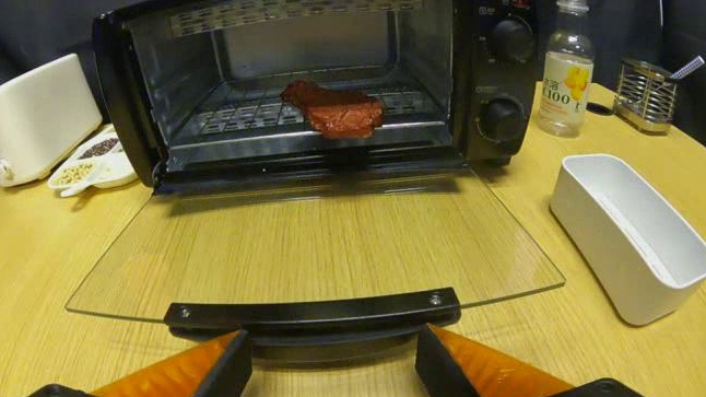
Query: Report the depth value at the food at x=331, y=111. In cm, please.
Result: 25.0 cm
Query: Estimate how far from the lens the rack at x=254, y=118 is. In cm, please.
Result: 31.5 cm
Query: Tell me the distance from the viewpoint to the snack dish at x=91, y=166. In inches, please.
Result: 12.8 in
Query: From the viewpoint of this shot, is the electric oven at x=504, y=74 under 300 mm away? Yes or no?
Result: yes
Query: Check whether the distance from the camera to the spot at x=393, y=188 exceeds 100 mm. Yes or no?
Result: yes
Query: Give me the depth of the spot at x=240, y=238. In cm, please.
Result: 23.6 cm
